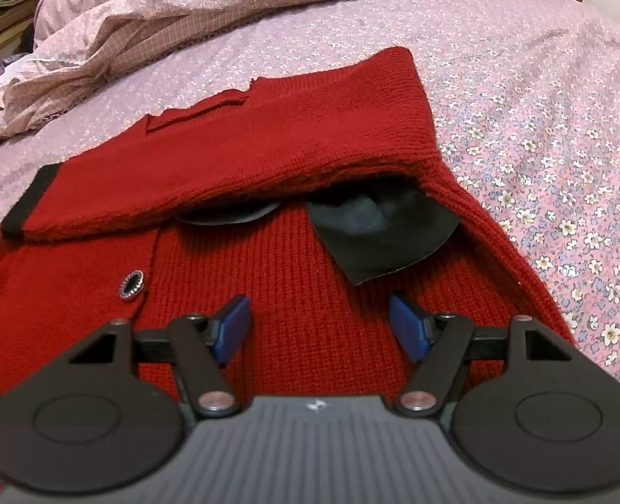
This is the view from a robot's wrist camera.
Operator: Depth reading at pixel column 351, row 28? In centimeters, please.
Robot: 40.7 cm
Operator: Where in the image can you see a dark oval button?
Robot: column 131, row 284
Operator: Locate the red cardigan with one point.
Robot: column 266, row 303
